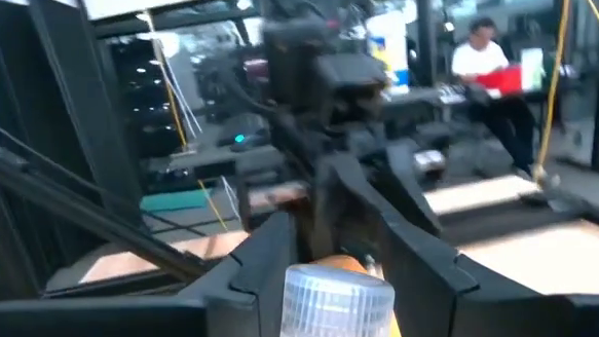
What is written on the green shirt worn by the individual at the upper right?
The shirt is white, not green.
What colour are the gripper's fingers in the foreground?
The gripper's fingers are black.
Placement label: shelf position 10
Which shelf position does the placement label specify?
Shelf position 10.
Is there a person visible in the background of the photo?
Yes, a person is visible in the background.
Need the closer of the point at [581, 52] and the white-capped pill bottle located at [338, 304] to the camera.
The white-capped pill bottle located at [338, 304]
